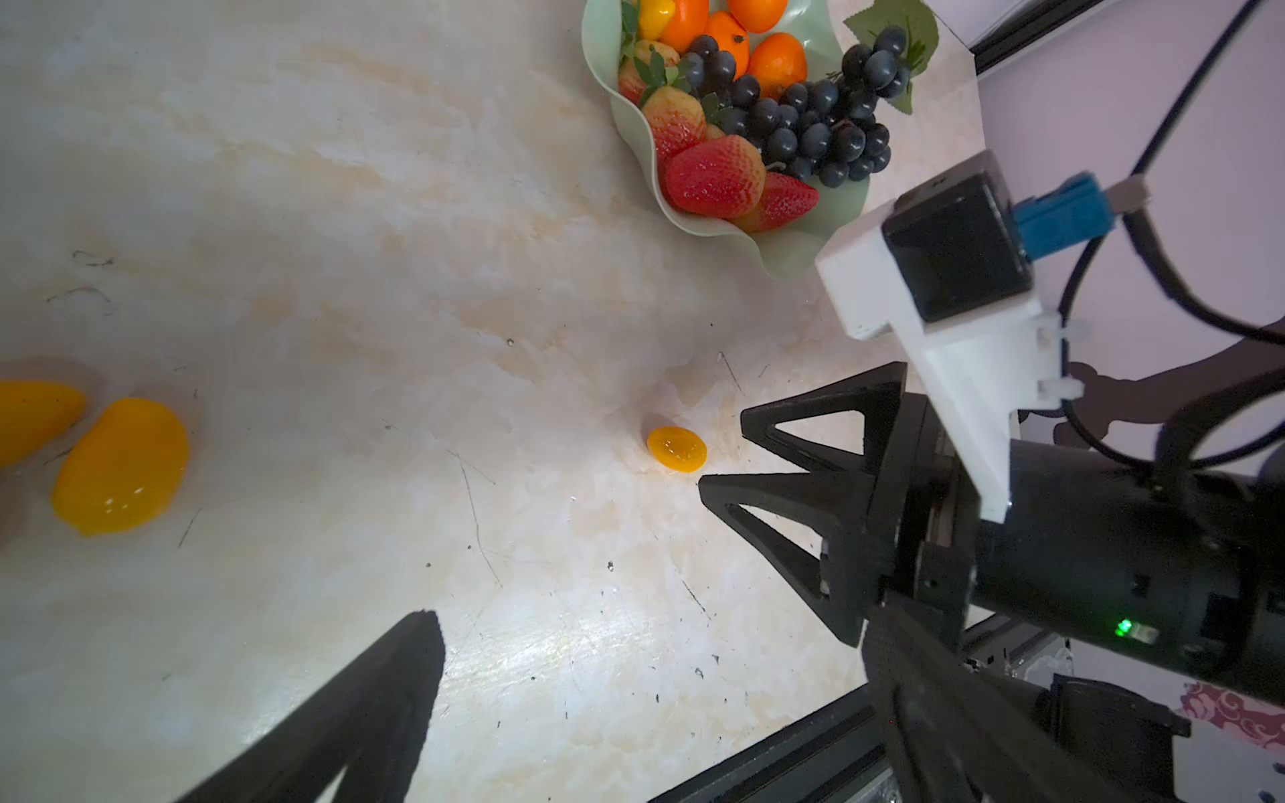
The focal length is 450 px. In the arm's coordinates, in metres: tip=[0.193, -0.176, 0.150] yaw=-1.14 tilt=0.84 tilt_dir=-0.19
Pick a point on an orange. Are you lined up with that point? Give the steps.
Orange: at (778, 62)
Spot straight below the gripper: (479, 548)
Gap right in the picture ≈ 0.166 m
Gap up in the picture ≈ 0.290 m
Picture right, in the arm's axes = (cos(yaw), sin(yaw)) = (cos(-1.14), sin(-1.14)) = (0.418, -0.909)
Picture up, in the arm's axes = (-sin(yaw), cos(yaw)) = (0.909, 0.418)
Move = gap right * picture right + gap up * picture up = 0.166 * (0.418, -0.909) + 0.290 * (0.909, 0.418) = (0.333, -0.030) m
Target = tip + move = (0.193, -0.176) + (0.333, -0.030) = (0.526, -0.206) m
Length of the move = sqrt(0.333^2 + (-0.030)^2) = 0.334 m
Lined up (within 0.02 m)? 0.334 >= 0.02, so no
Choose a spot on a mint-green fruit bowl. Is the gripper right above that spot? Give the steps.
Mint-green fruit bowl: at (840, 207)
Spot straight below the gripper: (479, 548)
Gap right in the picture ≈ 0.207 m
Gap up in the picture ≈ 0.196 m
Picture right, in the arm's axes = (cos(yaw), sin(yaw)) = (cos(-1.14), sin(-1.14)) = (0.418, -0.909)
Picture up, in the arm's axes = (-sin(yaw), cos(yaw)) = (0.909, 0.418)
Move = gap right * picture right + gap up * picture up = 0.207 * (0.418, -0.909) + 0.196 * (0.909, 0.418) = (0.265, -0.106) m
Target = tip + move = (0.193, -0.176) + (0.265, -0.106) = (0.458, -0.282) m
Length of the move = sqrt(0.265^2 + (-0.106)^2) = 0.285 m
Lined up (within 0.02 m)? 0.285 >= 0.02, so no
